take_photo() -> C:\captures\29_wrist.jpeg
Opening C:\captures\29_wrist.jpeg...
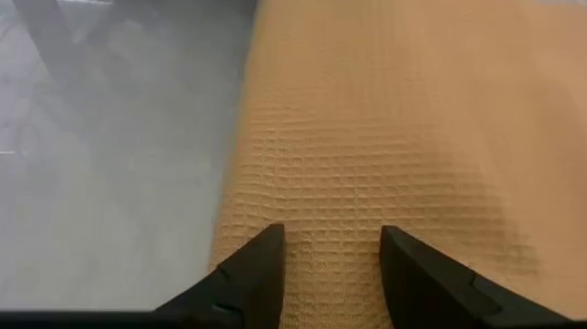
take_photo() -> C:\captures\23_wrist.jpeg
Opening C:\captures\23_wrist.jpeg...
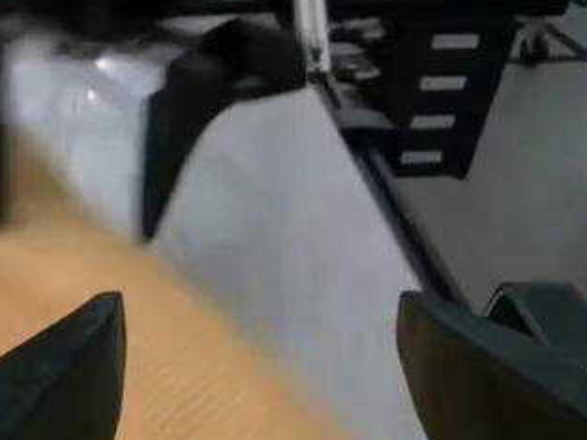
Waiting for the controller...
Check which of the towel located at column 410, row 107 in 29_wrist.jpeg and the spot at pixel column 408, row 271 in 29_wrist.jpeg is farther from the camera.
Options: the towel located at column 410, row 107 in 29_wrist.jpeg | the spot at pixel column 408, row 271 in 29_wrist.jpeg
the towel located at column 410, row 107 in 29_wrist.jpeg
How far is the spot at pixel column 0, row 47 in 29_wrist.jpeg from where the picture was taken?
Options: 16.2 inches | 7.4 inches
7.4 inches
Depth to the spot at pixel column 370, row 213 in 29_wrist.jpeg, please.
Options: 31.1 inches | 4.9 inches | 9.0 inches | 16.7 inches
4.9 inches
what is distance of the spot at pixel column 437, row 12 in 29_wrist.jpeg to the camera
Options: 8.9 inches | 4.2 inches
8.9 inches
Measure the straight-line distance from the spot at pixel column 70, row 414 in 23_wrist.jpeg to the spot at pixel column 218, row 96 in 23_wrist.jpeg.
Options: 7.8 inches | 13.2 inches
7.8 inches
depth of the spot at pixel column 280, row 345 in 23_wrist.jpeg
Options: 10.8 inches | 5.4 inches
10.8 inches
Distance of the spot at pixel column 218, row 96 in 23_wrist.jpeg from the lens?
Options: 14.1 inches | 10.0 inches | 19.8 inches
10.0 inches
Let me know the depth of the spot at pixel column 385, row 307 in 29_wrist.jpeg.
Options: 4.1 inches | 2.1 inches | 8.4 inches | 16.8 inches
4.1 inches
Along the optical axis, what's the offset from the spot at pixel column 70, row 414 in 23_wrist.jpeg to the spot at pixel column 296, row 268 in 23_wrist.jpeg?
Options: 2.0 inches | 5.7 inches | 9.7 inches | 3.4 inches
9.7 inches
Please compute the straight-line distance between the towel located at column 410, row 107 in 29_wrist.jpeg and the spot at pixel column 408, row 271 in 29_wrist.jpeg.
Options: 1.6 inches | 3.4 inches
3.4 inches
